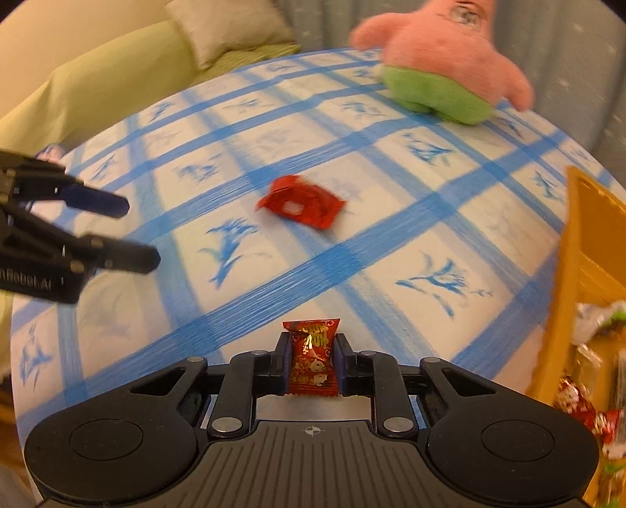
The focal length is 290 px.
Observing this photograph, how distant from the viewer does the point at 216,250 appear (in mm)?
219

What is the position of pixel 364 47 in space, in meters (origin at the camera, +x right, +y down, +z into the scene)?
(0.070, -0.291, 0.298)

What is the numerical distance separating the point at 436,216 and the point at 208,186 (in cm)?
21.1

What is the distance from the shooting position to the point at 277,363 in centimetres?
9.7

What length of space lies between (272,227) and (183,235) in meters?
0.077

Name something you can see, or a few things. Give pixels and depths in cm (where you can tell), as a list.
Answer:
- yellow basket (579,242)
- small red candy packet (313,358): 13.5 cm

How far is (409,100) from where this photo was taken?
0.323m

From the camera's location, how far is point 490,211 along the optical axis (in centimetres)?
23.2

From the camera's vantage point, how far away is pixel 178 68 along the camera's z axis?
35.54 inches

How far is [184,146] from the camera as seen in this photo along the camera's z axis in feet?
1.025

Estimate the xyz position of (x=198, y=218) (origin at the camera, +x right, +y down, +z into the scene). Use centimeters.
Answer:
(-9.8, -4.5, 24.0)

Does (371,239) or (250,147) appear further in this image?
(250,147)

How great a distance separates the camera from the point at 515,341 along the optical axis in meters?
0.165

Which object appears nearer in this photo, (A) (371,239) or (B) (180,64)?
(A) (371,239)

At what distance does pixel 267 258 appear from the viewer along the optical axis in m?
0.213

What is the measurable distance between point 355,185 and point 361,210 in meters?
0.032

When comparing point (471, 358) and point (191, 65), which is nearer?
point (471, 358)
